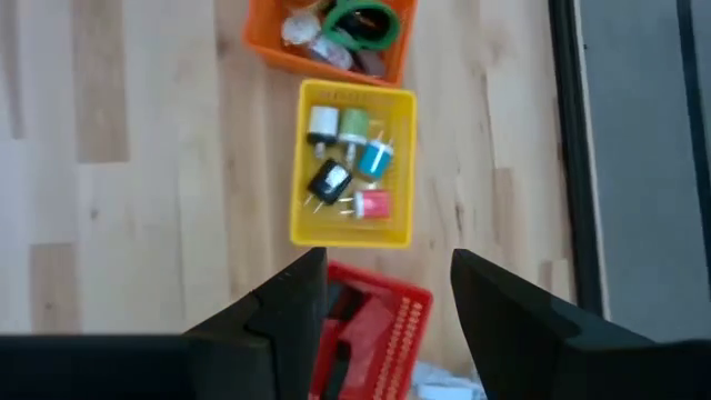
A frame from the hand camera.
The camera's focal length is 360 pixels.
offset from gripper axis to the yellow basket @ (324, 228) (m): left 0.044, down 0.104
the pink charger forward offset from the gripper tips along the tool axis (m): 0.255
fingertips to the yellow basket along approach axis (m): 0.250
